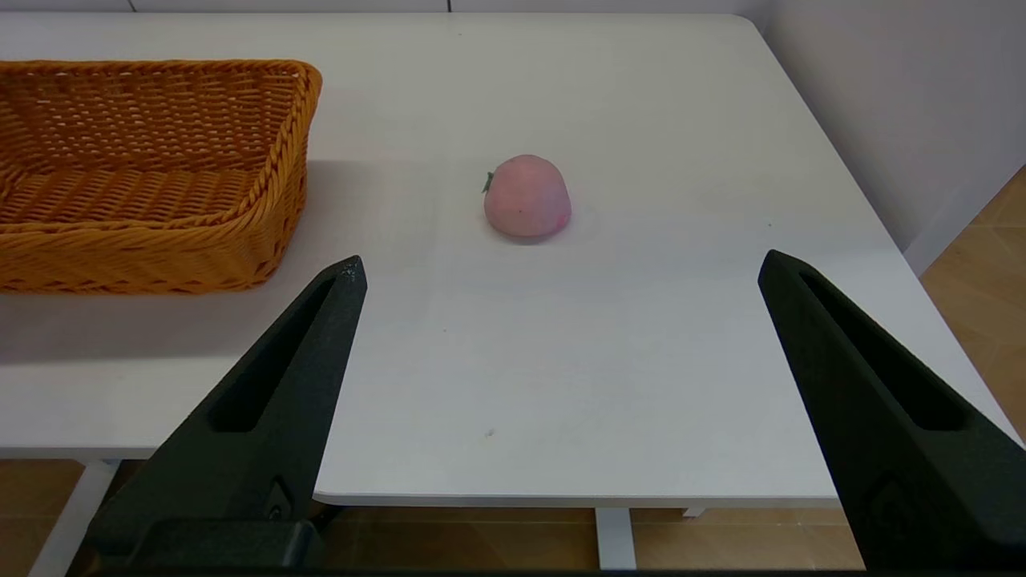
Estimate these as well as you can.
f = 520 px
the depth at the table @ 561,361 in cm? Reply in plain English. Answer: The camera is separated from the table @ 561,361 by 34.1 centimetres.
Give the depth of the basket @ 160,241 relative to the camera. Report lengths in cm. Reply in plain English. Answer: The depth at the basket @ 160,241 is 30.7 centimetres.
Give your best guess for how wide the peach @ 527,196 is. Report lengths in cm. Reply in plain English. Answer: The estimated width of the peach @ 527,196 is 6.8 centimetres.
